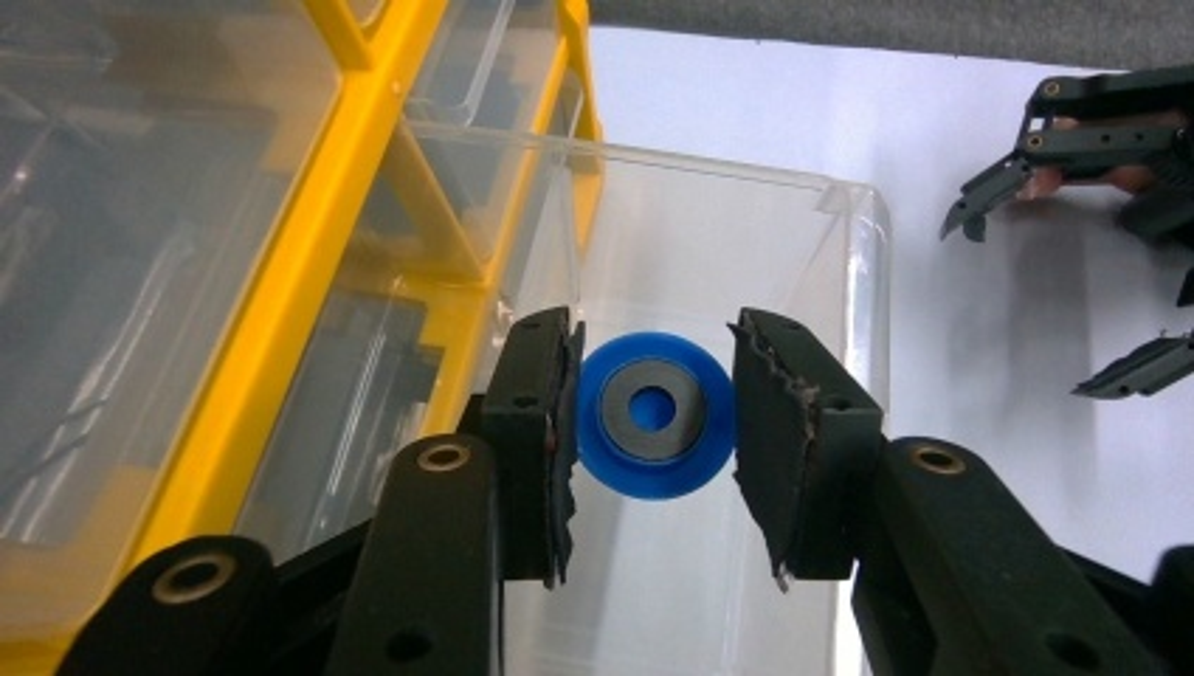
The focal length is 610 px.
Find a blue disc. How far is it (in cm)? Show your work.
Position in the image: (649, 471)
Edges: (656, 333), (656, 497)
Apparent span = 497 − 333 = 164 px
Real span ≈ 2.4 cm
Distance from the camera = focal length × real span / apparent span = 610 × 2.4 / 164 = 8.9 cm
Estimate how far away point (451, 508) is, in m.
0.061
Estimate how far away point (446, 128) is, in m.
0.150
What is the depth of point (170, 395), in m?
0.104
